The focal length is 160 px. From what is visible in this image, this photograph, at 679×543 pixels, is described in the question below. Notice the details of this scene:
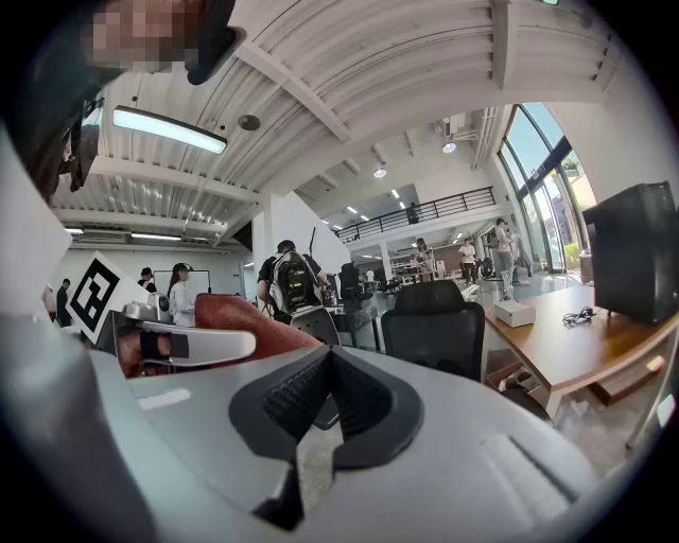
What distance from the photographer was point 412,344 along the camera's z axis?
28.40 inches

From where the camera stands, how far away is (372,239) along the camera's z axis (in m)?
7.072

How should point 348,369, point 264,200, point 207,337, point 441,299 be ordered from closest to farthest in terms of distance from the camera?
1. point 348,369
2. point 207,337
3. point 441,299
4. point 264,200

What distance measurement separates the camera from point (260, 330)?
0.150 m

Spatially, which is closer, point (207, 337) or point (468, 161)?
point (207, 337)

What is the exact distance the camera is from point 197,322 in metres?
0.135

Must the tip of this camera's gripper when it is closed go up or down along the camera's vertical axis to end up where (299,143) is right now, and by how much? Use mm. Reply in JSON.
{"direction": "up", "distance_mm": 1699}

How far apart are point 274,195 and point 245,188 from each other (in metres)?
0.602

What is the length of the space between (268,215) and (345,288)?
6.226 ft

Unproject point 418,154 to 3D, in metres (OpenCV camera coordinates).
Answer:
(3.284, -4.461, 5.122)

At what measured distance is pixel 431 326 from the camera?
0.715 m

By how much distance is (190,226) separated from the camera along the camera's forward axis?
9.933 ft

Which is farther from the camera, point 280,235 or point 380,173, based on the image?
point 380,173

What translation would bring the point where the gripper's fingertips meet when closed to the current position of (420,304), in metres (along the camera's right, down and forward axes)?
(0.463, 0.148, 0.677)

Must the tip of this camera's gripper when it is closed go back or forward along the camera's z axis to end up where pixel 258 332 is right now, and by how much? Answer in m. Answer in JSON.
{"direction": "forward", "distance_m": 0.042}

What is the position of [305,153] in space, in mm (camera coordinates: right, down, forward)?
(-430, -1628, 1982)

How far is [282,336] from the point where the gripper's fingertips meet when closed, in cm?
7.2

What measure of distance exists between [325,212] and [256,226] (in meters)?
4.128

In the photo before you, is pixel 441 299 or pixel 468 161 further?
pixel 468 161

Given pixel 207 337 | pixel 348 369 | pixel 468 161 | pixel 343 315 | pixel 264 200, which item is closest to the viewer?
pixel 348 369

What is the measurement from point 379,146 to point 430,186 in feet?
8.479

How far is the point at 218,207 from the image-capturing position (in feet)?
9.537

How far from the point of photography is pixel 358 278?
303.7 centimetres

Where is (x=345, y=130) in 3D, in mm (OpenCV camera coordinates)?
(117, -1577, 1520)

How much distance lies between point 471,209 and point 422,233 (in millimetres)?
2178

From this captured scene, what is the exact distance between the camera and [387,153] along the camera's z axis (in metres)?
5.152

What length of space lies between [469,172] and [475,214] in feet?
5.671
